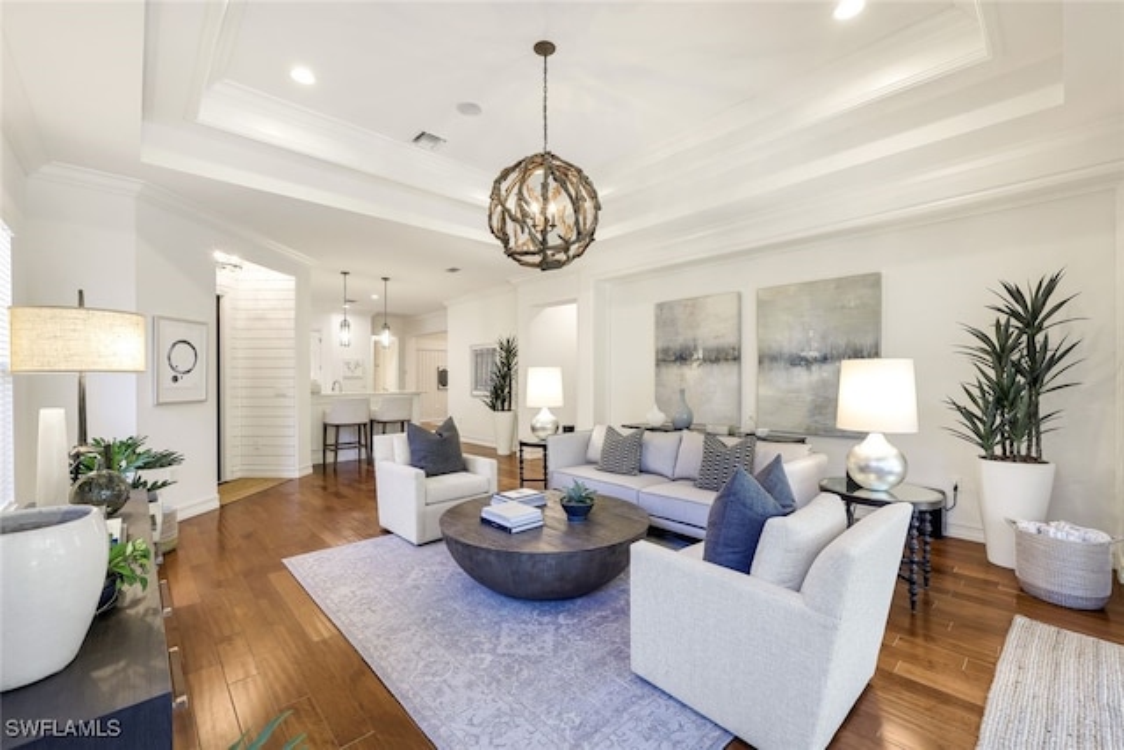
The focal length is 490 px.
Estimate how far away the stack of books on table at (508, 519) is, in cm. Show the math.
Edges: (480, 517), (543, 517)
True span ≈ 37.5 cm
Span in the image = 543 - 480 = 63 px
Distance from the camera = focal length × true span / span in the image = 490 × 37.5 / 63 = 291.7 cm
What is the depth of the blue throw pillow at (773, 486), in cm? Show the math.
Edges: (761, 468), (796, 508)
True span ≈ 23.9 cm
Span in the image = √((796 - 761)² + (508 - 468)²) = 53 px
Distance from the camera = focal length × true span / span in the image = 490 × 23.9 / 53 = 221.0 cm
